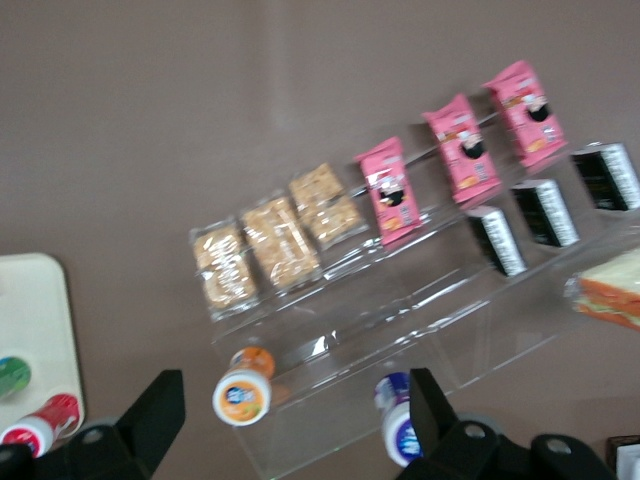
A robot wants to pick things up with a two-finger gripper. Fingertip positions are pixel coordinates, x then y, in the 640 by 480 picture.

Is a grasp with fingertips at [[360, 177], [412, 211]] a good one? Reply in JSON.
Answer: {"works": false, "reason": "too_narrow"}

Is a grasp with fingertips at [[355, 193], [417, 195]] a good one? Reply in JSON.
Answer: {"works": true}

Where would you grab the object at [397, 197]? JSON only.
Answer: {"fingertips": [[361, 202], [412, 186]]}

